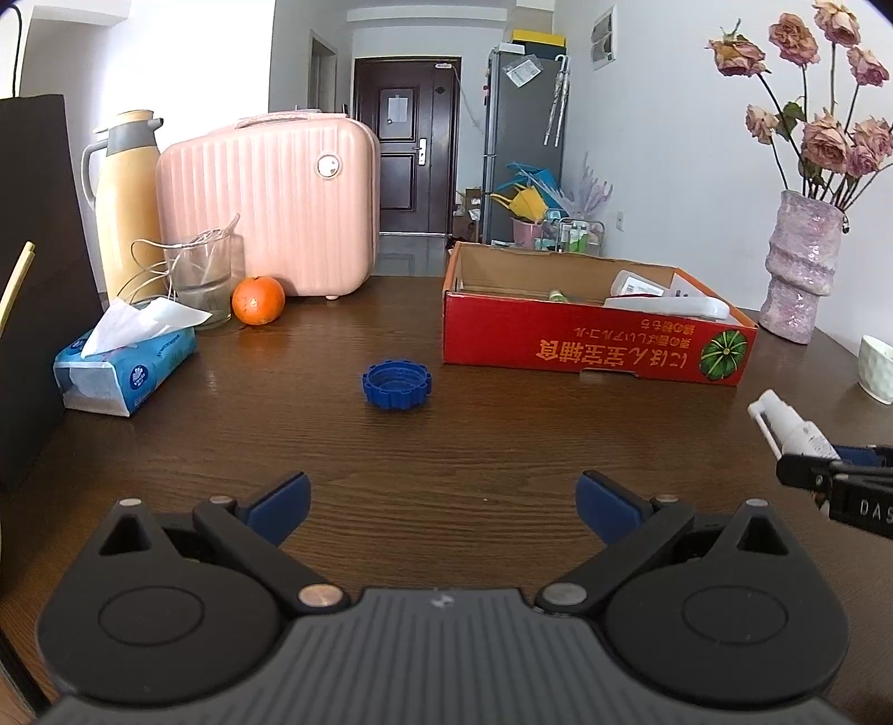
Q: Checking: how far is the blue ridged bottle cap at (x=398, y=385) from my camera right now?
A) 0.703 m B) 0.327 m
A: B)
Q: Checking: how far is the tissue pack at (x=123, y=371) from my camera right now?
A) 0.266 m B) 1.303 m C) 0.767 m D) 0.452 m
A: A)
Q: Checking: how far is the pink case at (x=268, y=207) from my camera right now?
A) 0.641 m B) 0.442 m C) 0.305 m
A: B)
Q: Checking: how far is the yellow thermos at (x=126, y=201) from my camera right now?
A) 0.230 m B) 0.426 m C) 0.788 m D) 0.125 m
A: B)
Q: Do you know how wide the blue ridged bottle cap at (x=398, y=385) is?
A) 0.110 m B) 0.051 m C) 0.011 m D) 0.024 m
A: B)
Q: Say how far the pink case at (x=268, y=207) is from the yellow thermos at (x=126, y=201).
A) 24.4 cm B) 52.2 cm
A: A)
